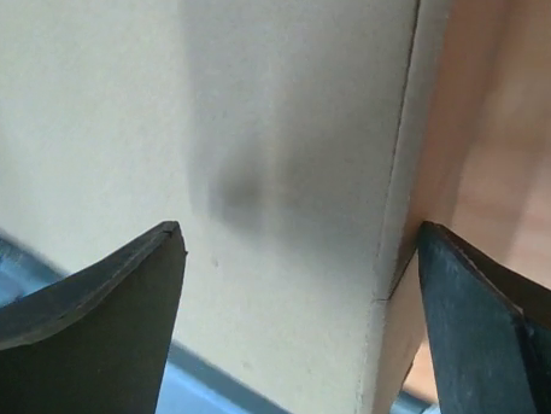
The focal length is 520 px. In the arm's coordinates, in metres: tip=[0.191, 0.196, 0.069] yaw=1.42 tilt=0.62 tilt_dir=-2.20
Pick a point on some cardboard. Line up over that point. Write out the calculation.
Cardboard: pixel (180, 38)
Where the gripper would land: (276, 235)
Offset right in the picture ≈ -0.025 m
Offset up in the picture ≈ 0.055 m
Picture right, in the arm's axes = (cos(yaw), sin(yaw)) = (cos(1.42), sin(1.42)) = (0.150, 0.989)
Picture up, in the arm's axes = (-sin(yaw), cos(yaw)) = (-0.989, 0.150)
Move = offset right × picture right + offset up × picture up = -0.025 × (0.150, 0.989) + 0.055 × (-0.989, 0.150) = (-0.058, -0.016) m
Goal = tip + move = (0.191, 0.196) + (-0.058, -0.016) = (0.133, 0.180) m
Distance to move = √((-0.058)² + (-0.016)²) = 0.060 m
Already lined up (within 0.02 m)? 0.060 ≥ 0.02, so no
